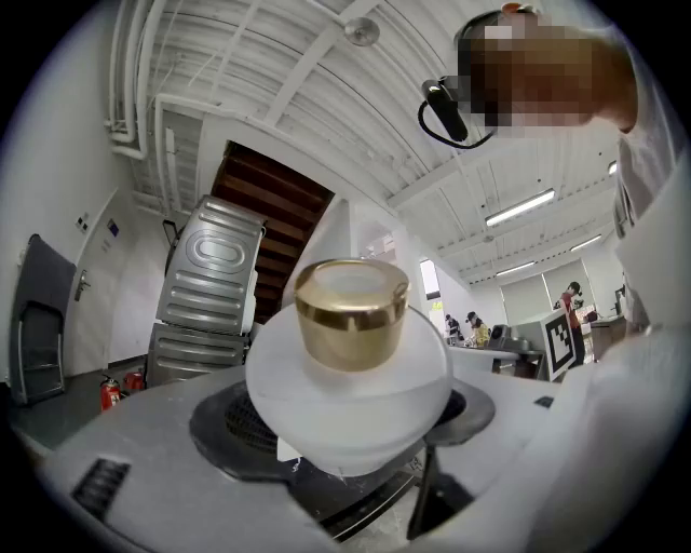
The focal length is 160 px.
Q1. Give me the difference in range between the surface at 417,206 and the surface at 445,184, the first being farther. Answer in a sentence.
A1. Depth difference is 0.58m.

Q2. What's farther from the viewpoint: the surface at 429,193 or the surface at 260,135? Answer in a sentence.
A2. The surface at 429,193 is more distant.

Q3. Who's farther from the camera here, the surface at 420,237 or the surface at 306,252? Answer in a sentence.
A3. That's the surface at 420,237.

Q4. Depth reading at the surface at 259,311? Answer in a sentence.
A4. It's roughly 2.58m from the lens.

